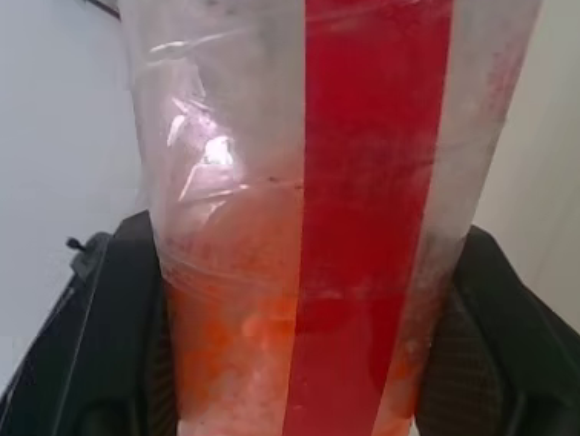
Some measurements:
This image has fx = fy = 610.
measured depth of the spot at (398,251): 2.5in
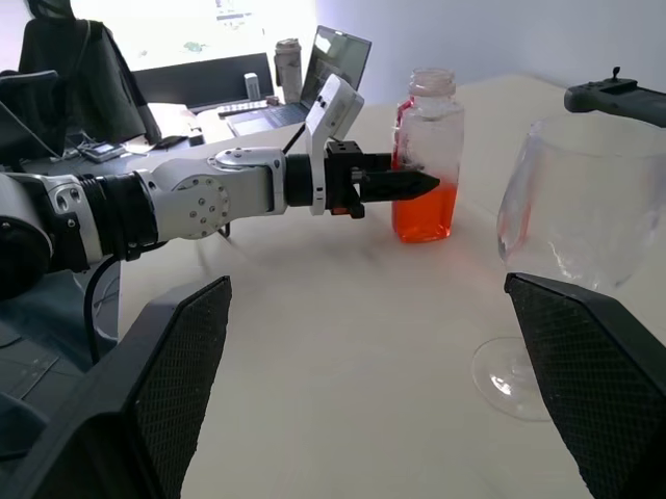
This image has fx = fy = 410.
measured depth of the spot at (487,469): 9.3in
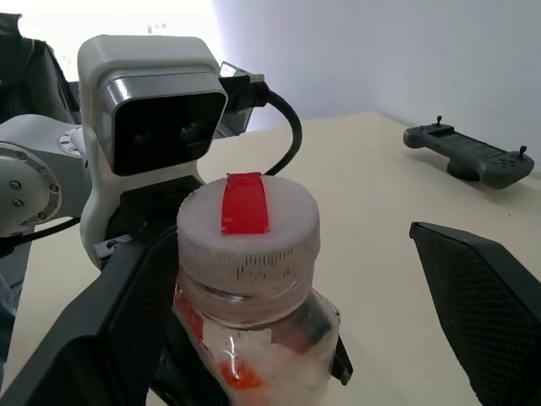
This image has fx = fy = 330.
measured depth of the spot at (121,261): 2.9in
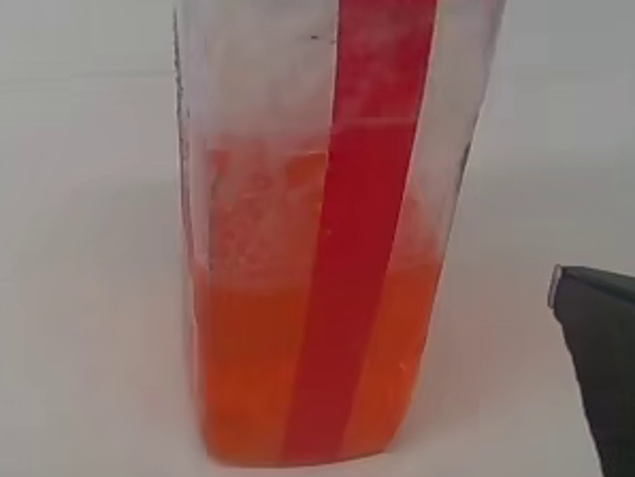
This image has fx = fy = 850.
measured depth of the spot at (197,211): 5.0in
